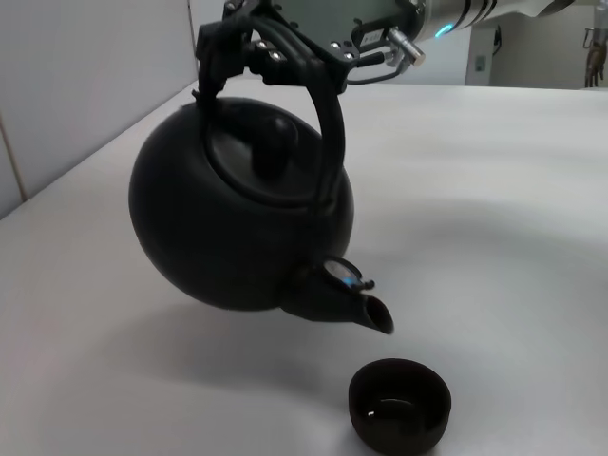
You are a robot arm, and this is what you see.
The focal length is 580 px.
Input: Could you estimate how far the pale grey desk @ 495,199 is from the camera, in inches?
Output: 20.7 in
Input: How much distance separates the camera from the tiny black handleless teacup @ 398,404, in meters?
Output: 0.322 m
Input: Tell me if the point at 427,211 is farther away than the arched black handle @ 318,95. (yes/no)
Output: Yes
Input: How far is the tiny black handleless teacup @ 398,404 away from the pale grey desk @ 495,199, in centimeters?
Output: 26.9 cm
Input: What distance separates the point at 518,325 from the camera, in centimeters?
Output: 38.0 cm
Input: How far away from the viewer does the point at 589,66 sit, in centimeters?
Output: 228.6 cm
